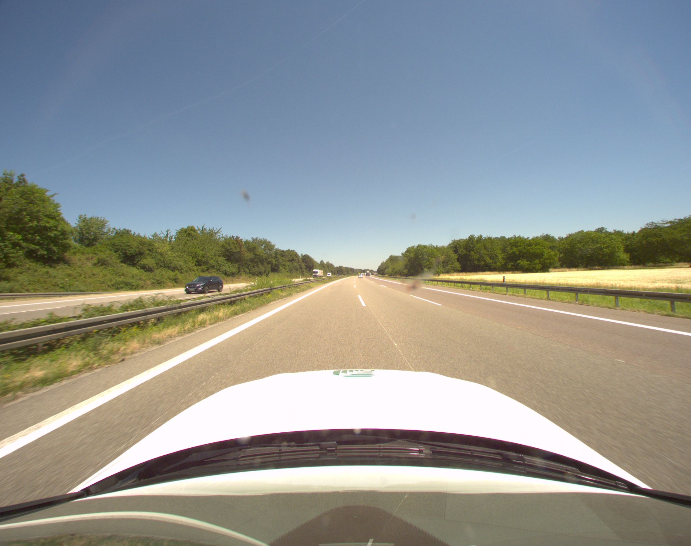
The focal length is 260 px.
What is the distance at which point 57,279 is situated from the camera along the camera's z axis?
24.4m

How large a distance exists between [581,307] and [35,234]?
43.3 m

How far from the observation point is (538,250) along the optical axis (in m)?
74.7

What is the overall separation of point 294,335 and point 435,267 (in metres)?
75.2

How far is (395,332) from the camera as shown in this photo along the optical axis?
22.5 ft

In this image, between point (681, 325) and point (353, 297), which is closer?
point (681, 325)

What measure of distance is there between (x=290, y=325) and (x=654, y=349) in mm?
8254

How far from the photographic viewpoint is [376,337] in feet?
20.6

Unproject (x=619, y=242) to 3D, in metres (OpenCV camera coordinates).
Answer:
(77.21, -8.21, 74.06)

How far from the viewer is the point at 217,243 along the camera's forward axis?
58.8m

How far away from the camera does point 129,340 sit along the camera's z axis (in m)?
5.89

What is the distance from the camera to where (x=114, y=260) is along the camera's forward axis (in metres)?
33.1

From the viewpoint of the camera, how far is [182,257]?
45943 mm

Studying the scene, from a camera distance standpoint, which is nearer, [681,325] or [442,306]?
[681,325]

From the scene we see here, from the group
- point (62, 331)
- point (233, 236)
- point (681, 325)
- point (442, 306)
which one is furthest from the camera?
point (233, 236)

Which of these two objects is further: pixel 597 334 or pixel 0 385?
pixel 597 334

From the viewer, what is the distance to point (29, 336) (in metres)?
4.53

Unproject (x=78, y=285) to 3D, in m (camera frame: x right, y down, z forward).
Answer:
(-26.99, 1.40, 25.69)

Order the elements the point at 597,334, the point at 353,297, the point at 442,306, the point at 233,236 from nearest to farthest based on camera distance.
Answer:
the point at 597,334 → the point at 442,306 → the point at 353,297 → the point at 233,236

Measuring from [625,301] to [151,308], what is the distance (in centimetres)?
2098

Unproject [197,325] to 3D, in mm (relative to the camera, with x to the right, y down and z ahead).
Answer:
(-4630, 1601, 7808)

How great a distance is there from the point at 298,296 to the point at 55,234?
1052 inches

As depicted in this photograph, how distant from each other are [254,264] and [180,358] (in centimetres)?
7358
